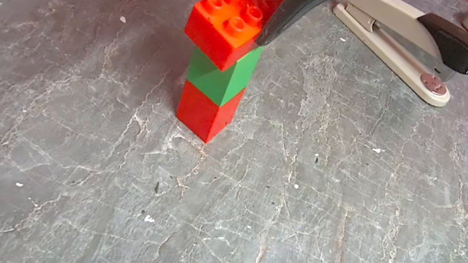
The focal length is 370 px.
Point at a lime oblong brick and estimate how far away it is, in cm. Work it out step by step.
Location: (220, 85)
Opposite edges: (187, 77), (251, 76)
Apparent size = sqrt((251 - 187)^2 + (77 - 76)^2) = 64 px
Real size: about 4.2 cm
Distance from the camera = focal length * real size / apparent size = 370 * 4.2 / 64 = 24.3 cm
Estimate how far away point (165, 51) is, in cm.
31.8
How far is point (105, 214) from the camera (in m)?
0.23
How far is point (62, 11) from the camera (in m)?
0.31
